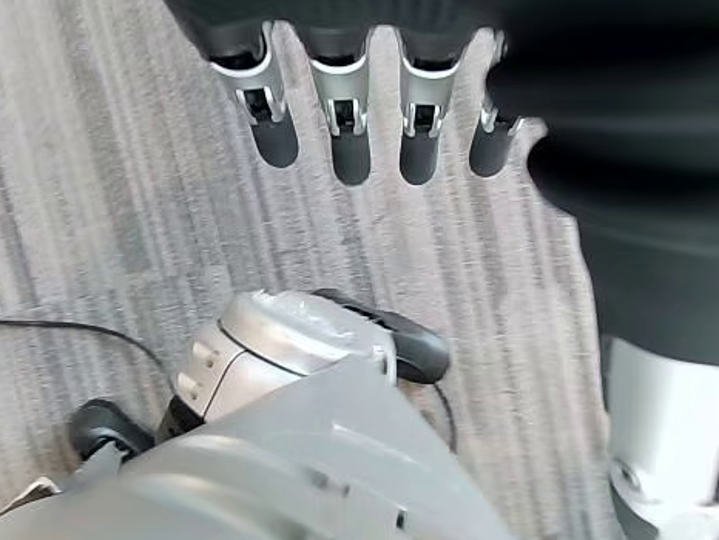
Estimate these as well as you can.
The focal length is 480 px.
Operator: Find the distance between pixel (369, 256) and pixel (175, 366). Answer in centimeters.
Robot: 27.1 cm.
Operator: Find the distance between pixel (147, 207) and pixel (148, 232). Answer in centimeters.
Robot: 2.9 cm.
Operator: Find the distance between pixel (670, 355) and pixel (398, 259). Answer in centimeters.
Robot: 54.7 cm.
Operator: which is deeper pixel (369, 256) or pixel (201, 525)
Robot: Pixel (369, 256).
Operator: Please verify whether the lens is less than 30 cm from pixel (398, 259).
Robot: No.
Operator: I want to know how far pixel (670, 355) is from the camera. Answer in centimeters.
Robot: 6.1 cm.
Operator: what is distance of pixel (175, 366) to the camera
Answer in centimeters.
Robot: 62.3 cm.
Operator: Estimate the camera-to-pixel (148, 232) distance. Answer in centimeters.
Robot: 61.6 cm.
